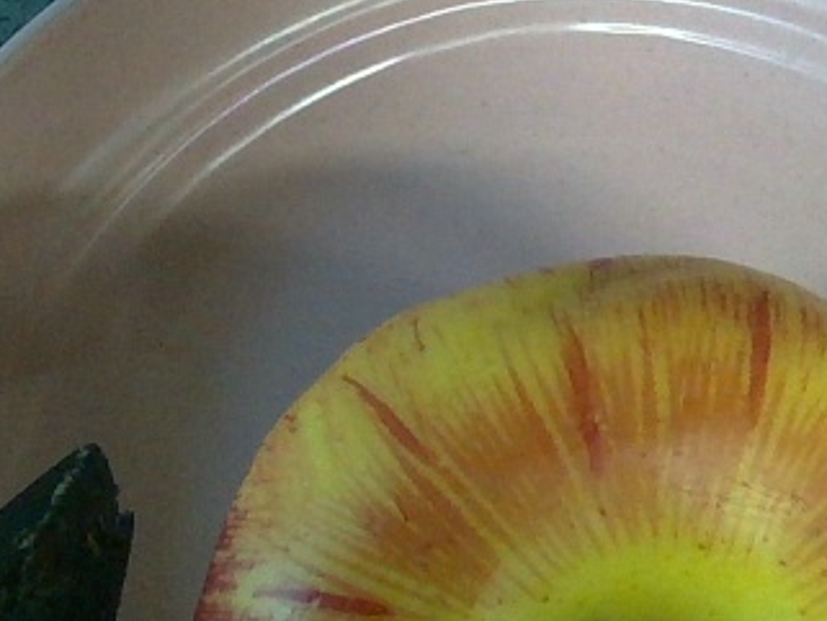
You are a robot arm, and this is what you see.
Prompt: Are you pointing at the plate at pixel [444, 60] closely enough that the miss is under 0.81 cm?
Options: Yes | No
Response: No

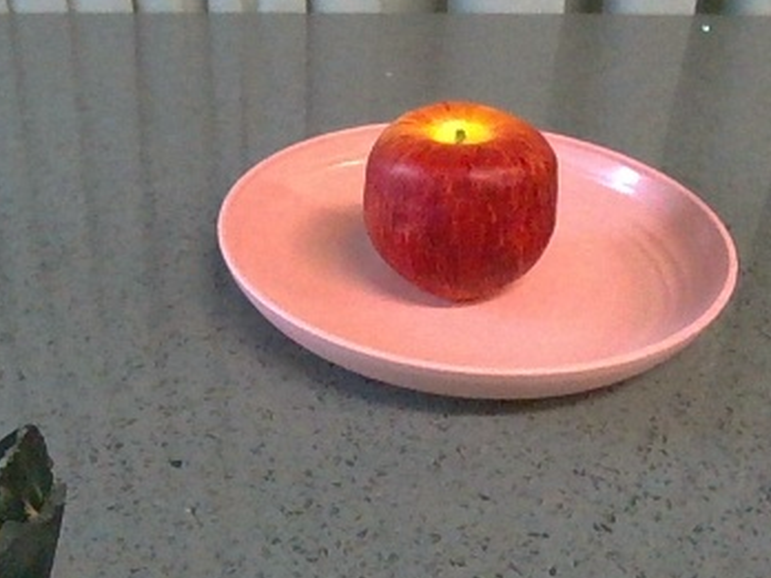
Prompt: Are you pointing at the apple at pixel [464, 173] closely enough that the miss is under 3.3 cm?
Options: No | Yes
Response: No

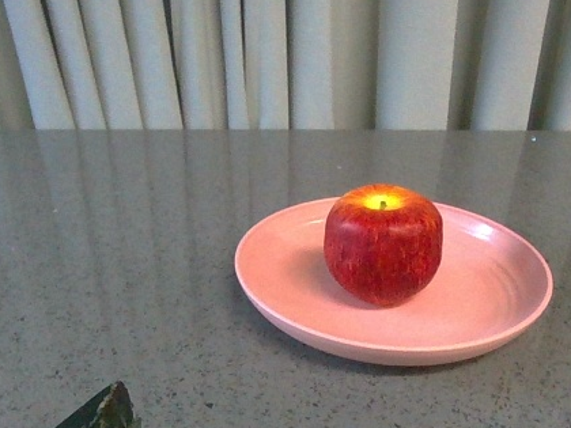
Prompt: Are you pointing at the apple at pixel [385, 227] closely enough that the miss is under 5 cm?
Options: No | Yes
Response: No

